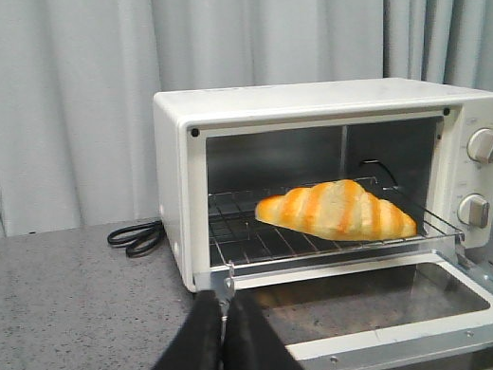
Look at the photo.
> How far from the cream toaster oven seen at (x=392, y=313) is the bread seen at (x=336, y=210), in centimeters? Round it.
They're about 12 centimeters apart.
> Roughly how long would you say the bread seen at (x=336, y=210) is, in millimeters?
Looks like 143 millimeters.
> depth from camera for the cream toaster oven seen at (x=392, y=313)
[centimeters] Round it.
I'd estimate 46 centimeters.
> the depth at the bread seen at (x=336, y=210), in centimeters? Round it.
That's 44 centimeters.
